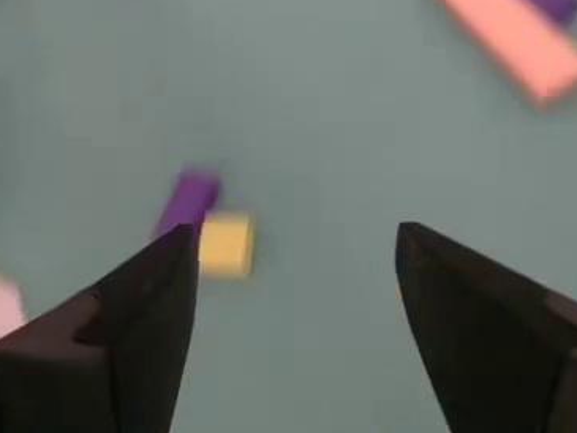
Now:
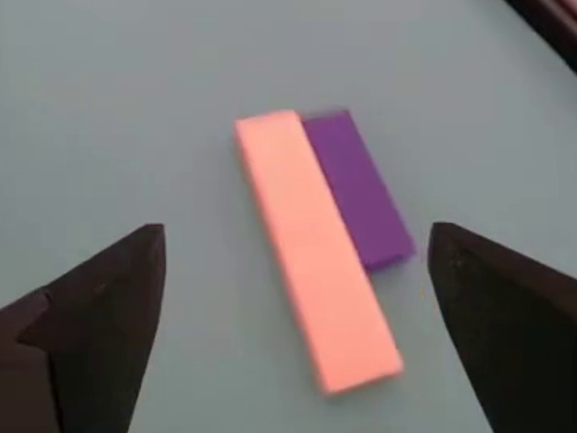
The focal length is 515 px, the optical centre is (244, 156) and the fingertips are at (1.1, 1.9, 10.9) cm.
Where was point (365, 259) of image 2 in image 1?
[554, 14]
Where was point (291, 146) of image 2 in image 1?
out of view
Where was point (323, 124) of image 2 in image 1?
out of view
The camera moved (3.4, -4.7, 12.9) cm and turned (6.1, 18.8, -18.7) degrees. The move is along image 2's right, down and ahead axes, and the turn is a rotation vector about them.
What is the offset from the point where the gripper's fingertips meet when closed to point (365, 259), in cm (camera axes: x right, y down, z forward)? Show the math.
Same point in image 1: (554, 14)
Lens distortion: small
Corrected for the turn = (554, 14) rotated by (-6.1, -18.8, 18.7) degrees = (371, 151)
Disparity in y = 151 - 259 = -108 px
Pixels from centre = 151 - 156 = -5 px
Depth = (focal length * move down - pixels from centre * move ahead) / disparity = (515 * (-4.7) - (-5) * 12.9) / (-108) = (-2420.5 - (-64.5)) / (-108) = -2356 / (-108) = 21.8 cm
Right of the camera = (x - centre x) * depth / focal length = (365 - 244) * 21.8 / 515 = 5.1 cm
Down from the camera = (y - centre y) * depth / focal length = (259 - 156) * 21.8 / 515 = 4.4 cm
Offset = (right, down, depth) - fingertips = (5.1, 4.4, 21.8) - (1.1, 1.9, 10.9) = (4.0, 2.5, 10.9) cm
Would the fingertips close on that exact spot? no
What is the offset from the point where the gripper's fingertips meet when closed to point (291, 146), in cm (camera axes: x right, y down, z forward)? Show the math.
Same point in image 1: out of view, so can't triangulate
Estimated depth ~ 24.1 cm
Right of the camera = (x - centre x) * depth / focal length = (291 - 244) * 24.1 / 515 = 2.2 cm
Down from the camera = (y - centre y) * depth / focal length = (146 - 156) * 24.1 / 515 = -0.5 cm
Offset = (right, down, depth) - fingertips = (2.2, -0.5, 24.1) - (1.1, 1.9, 10.9) = (1.1, -2.4, 13.2) cm
Would the fingertips close on that exact spot? no
